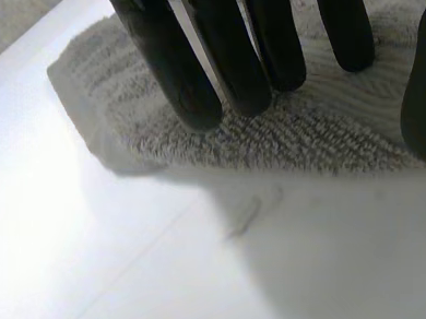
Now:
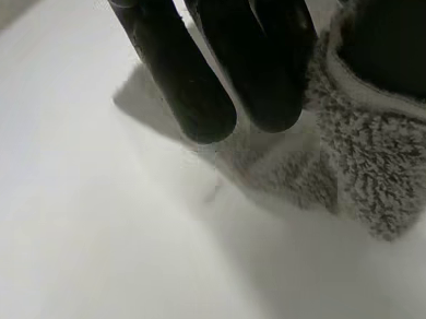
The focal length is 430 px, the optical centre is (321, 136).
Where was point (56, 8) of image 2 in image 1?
[74, 6]
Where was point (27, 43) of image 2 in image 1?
[40, 45]
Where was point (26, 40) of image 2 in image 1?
[39, 43]
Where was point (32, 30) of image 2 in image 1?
[47, 31]
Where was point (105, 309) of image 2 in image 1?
out of view
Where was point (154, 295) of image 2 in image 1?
out of view
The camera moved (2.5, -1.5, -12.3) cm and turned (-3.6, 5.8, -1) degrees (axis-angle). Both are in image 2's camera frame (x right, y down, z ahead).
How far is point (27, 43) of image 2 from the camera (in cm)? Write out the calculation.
In image 1: (40, 45)
Lens distortion: small
Without the rotation = (40, 45) rotated by (3.6, -5.8, 1) degrees = (-30, 2)
Parallax in x = -30 - 27 = -57 px
Pixels from centre = -30 - 321 = -351 px
Depth = (focal length * move right - pixels from centre * move ahead) / parallax = (430 * 2.5 - (-351) * (-12.3)) / (-57) = (1075 - 4317.3) / (-57) = -3242.3 / (-57) = 56.9 cm
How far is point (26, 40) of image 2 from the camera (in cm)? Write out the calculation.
In image 1: (39, 43)
Lens distortion: small
Without the rotation = (39, 43) rotated by (3.6, -5.8, 1) degrees = (-31, 0)
Parallax in x = -31 - 26 = -57 px
Pixels from centre = -31 - 321 = -352 px
Depth = (focal length * move right - pixels from centre * move ahead) / parallax = (430 * 2.5 - (-352) * (-12.3)) / (-57) = (1075 - 4329.6) / (-57) = -3254.6 / (-57) = 57.1 cm
